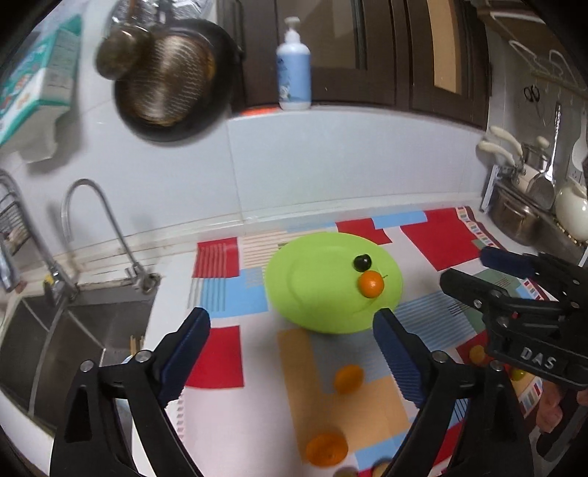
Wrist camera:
farther target (the dark plum-like fruit at (362,261), the spot at pixel (258,212)) = The spot at pixel (258,212)
farther target (the curved faucet at (115,227), the pan at (173,81)) = The curved faucet
farther target (the spot at pixel (325,328), the lime green plate at (312,286)) = The lime green plate at (312,286)
the soap bottle at (293,66) depth (from camera) = 29 cm
nearest pick (the spot at pixel (283,124), the spot at pixel (199,67)) = The spot at pixel (199,67)
the spot at pixel (192,273) depth value = 38 cm
the spot at pixel (342,251) z distance from camera = 40 cm
the soap bottle at (293,66) ↔ the dark plum-like fruit at (362,261) distance = 35 cm
